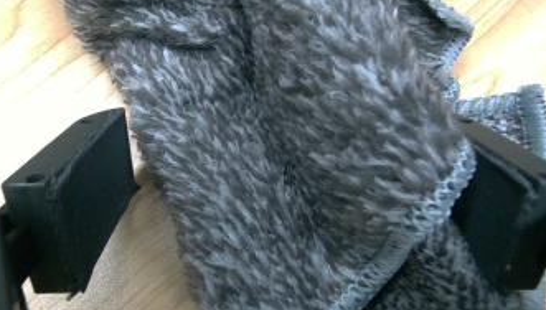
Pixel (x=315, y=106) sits 0.07 m from the camera.
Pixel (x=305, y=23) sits 0.07 m from the camera.
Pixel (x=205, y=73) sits 0.09 m from the camera.
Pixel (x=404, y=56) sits 0.06 m from the camera.
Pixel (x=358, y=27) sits 0.06 m from the camera.
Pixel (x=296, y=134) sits 0.07 m from the camera.
